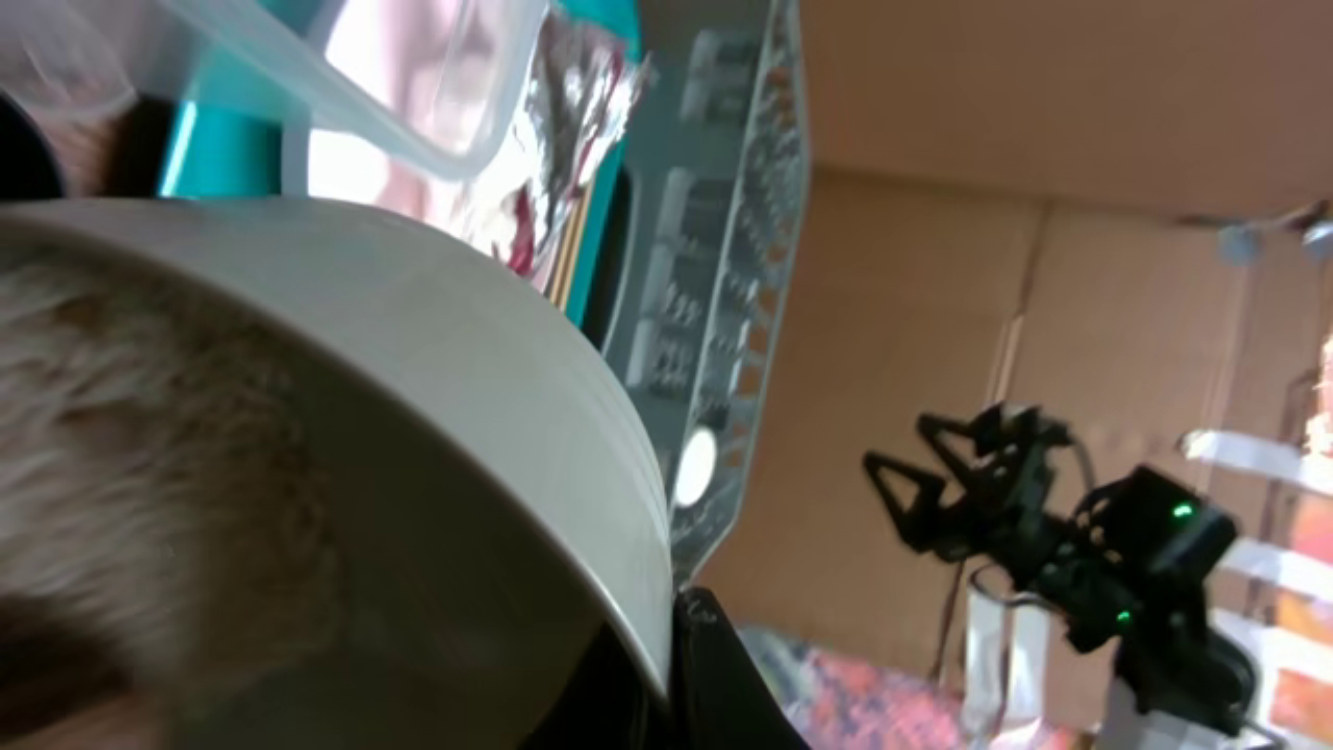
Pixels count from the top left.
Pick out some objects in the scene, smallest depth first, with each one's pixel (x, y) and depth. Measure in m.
- silver foil wrapper: [582, 90], 0.287 m
- gray plastic crate: [717, 157], 0.457 m
- colorful patterned cloth: [836, 703], 1.066 m

